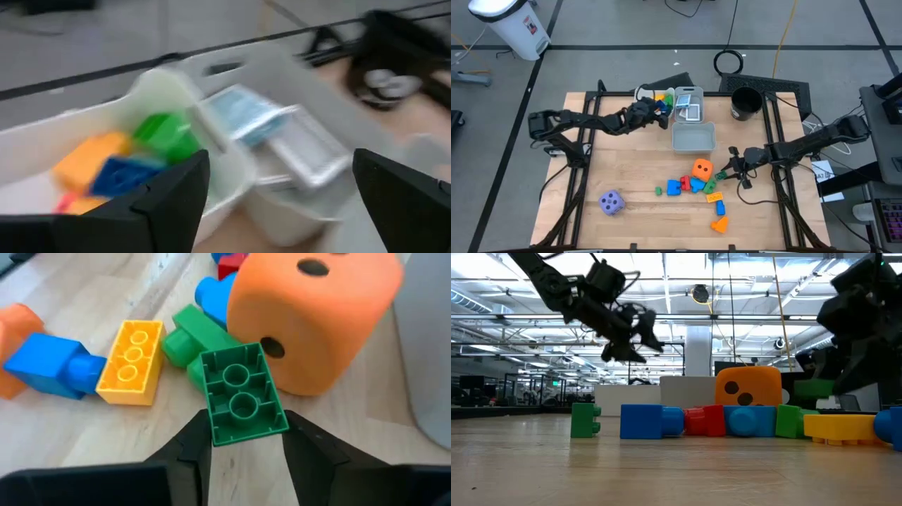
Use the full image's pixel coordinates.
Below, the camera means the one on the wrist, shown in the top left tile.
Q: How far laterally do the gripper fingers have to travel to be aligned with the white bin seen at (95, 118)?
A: Roughly 14.9 cm to the left.
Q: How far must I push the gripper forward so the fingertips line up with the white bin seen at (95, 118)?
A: About 10.7 cm, forward only.
